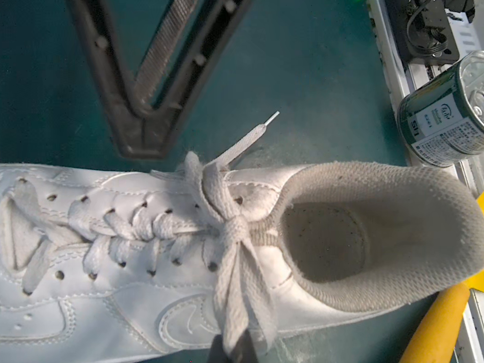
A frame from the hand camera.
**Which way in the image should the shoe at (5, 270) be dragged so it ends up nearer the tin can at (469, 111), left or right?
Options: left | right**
right

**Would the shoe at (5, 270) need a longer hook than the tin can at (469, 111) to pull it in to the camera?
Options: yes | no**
no

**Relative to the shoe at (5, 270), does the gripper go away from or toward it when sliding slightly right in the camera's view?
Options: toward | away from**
away from

